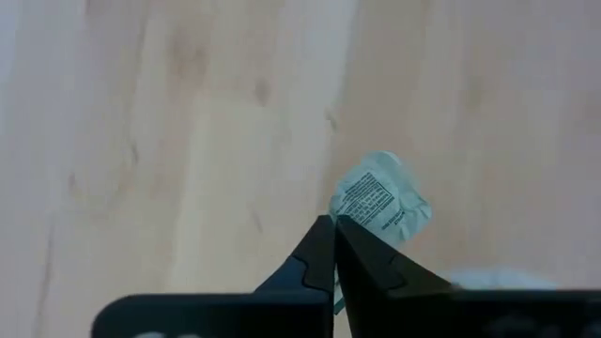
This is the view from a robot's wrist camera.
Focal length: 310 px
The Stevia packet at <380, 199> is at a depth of 11.2 cm.
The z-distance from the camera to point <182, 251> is 20.5 cm.
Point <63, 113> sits 21.1 cm from the camera.
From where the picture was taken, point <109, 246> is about 20.9 cm away.
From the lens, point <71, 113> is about 21.1 cm away.
